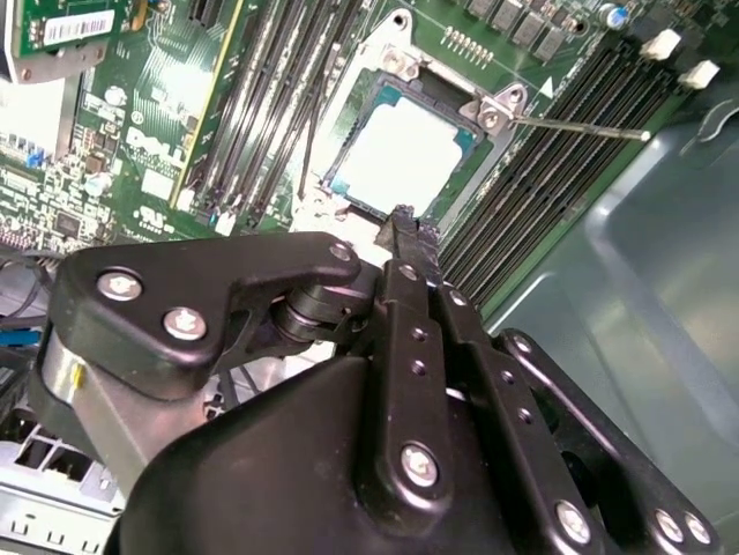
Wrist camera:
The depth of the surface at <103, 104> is 19.8 cm.
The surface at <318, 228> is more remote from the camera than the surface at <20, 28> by 10.1 cm.
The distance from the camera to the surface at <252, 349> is 10.2 cm.
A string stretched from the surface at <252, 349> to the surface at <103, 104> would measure 15.9 cm.
